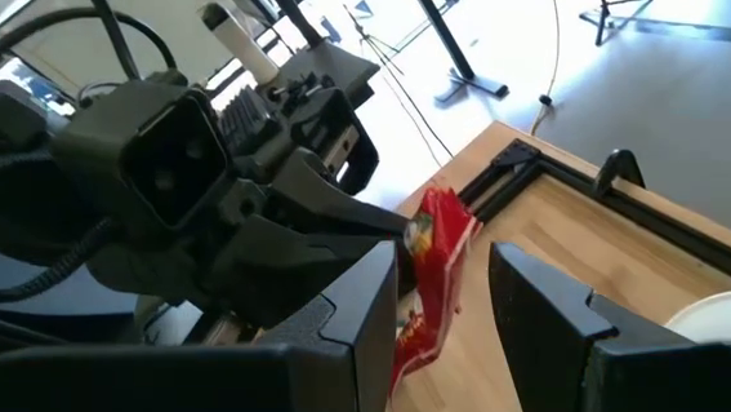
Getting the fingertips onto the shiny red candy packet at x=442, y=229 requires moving 0.1 centimetres left, 0.3 centimetres up and 1.0 centimetres forward.
